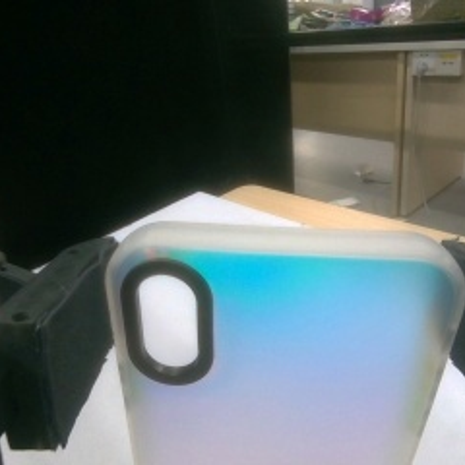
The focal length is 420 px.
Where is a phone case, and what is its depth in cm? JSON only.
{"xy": [301, 382], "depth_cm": 8.3}
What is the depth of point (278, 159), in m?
1.496
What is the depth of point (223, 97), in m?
1.487
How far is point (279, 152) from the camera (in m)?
1.479
